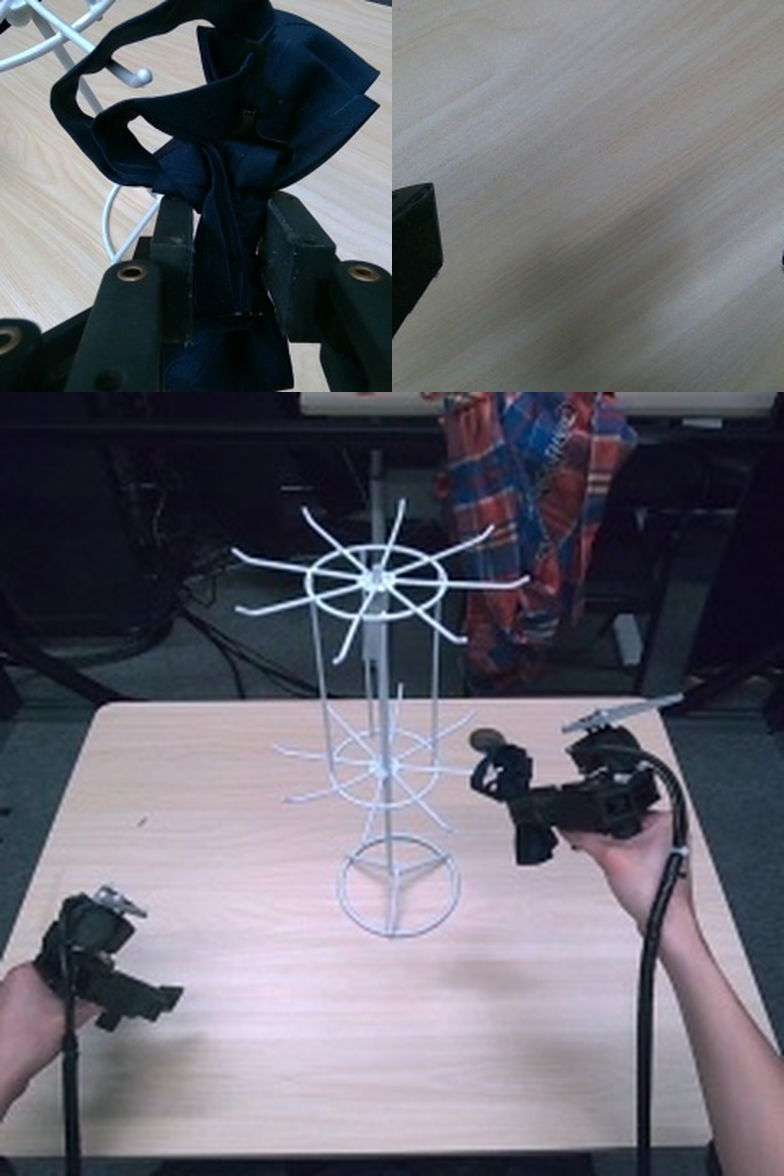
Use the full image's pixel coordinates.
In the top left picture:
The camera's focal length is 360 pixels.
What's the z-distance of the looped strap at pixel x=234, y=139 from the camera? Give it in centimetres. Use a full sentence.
The looped strap at pixel x=234, y=139 lies at roughly 9.3 centimetres from the camera.

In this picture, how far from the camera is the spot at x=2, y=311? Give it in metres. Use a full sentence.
In this image, the depth of the spot at x=2, y=311 is roughly 0.305 metres.

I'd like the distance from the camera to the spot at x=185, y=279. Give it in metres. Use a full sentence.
The camera is separated from the spot at x=185, y=279 by 0.075 metres.

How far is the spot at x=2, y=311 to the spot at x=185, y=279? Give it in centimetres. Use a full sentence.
The spot at x=185, y=279 lies at a distance from the spot at x=2, y=311 of about 29.5 centimetres.

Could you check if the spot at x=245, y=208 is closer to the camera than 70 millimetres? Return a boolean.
false

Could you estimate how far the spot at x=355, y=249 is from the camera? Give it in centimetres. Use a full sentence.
From where the picture was taken, the spot at x=355, y=249 is about 26.2 centimetres away.

